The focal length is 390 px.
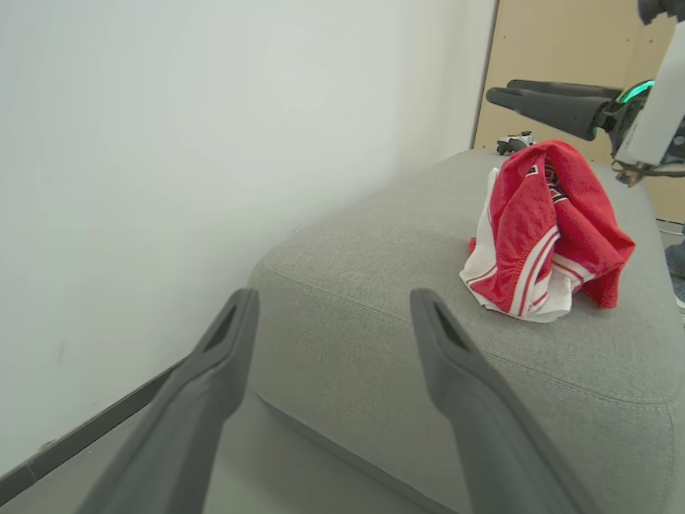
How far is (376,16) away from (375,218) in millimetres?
739

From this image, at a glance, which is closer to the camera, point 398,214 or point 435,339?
point 435,339

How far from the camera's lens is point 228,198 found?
0.817 metres

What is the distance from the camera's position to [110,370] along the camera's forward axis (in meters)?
0.684

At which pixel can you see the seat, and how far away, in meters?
[389, 288], 0.489 meters

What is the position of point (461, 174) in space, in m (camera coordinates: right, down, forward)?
(0.284, -0.197, 0.914)

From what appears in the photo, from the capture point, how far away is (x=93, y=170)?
58.4cm

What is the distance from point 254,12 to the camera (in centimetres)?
73.9

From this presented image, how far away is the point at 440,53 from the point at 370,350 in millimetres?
1395

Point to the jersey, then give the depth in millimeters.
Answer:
(547, 233), 404 millimeters

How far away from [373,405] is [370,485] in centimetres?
24.1

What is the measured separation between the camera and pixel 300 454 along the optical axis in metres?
0.672

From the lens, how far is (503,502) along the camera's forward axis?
0.198ft

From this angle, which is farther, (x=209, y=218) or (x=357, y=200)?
(x=357, y=200)

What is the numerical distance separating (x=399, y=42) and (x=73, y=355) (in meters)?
1.206

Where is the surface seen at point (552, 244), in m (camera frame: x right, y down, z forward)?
(0.227, -0.014, 0.408)

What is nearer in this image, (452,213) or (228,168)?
(452,213)

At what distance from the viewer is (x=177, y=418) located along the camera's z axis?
67 millimetres

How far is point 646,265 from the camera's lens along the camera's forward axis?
1.792 ft
